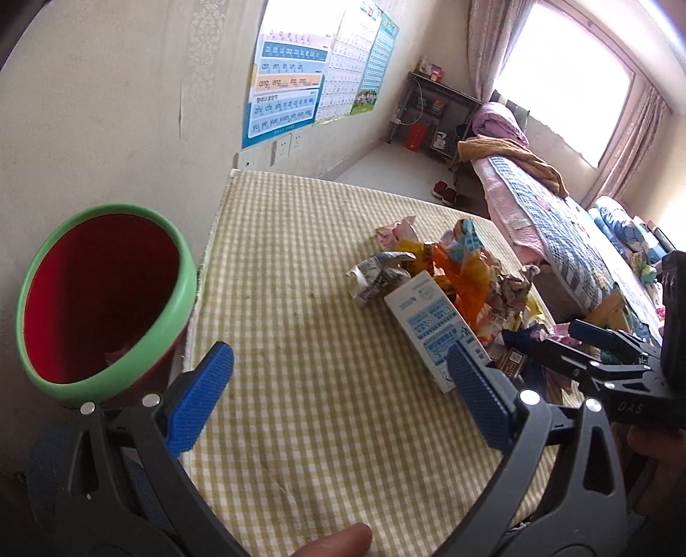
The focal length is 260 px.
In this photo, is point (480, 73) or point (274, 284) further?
point (480, 73)

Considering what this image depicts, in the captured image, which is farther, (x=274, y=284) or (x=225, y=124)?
(x=225, y=124)

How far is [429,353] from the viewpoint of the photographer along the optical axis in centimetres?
21.7

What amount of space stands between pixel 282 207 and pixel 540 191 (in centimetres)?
126.1

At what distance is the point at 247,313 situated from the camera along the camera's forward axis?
23.8 cm

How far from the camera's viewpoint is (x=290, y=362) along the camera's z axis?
0.21m

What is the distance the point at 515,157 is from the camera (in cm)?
119.4

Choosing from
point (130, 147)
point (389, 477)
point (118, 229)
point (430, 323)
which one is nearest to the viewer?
point (389, 477)

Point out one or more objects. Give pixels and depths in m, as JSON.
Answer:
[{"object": "yellow checked tablecloth", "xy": [300, 300], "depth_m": 0.264}]

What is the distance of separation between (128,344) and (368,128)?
175.1 centimetres

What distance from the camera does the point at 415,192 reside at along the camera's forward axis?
161.0 cm

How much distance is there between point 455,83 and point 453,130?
20.49 inches

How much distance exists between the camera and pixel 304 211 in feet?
1.21

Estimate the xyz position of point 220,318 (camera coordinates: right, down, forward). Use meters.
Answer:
(-0.113, 0.047, 0.225)

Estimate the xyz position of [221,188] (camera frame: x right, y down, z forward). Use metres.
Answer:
(-0.307, -0.205, 0.603)

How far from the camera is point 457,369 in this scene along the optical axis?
9.5cm

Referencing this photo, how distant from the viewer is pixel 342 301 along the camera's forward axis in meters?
0.28

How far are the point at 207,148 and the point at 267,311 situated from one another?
1.465ft
